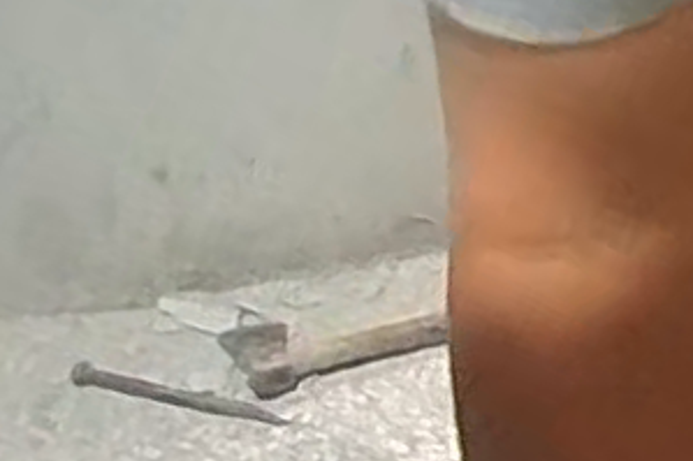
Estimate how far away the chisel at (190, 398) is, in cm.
132.6
